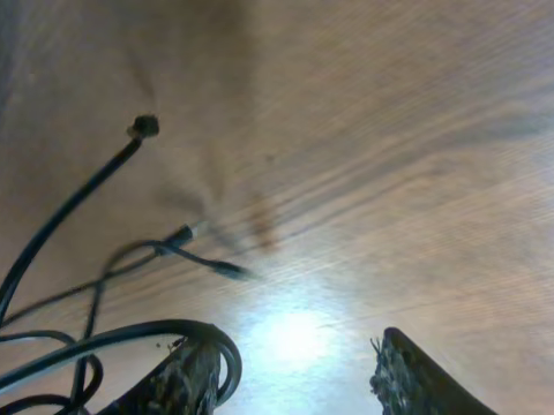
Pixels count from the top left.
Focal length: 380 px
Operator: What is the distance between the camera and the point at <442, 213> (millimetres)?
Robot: About 181 mm.
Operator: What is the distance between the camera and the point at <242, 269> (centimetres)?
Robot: About 25.8 cm.
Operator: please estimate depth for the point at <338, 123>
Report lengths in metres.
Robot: About 0.180 m.
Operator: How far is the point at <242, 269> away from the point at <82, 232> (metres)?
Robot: About 0.146 m.
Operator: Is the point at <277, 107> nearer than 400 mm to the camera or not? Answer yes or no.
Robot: Yes.
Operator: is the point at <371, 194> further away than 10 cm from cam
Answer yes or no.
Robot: Yes.
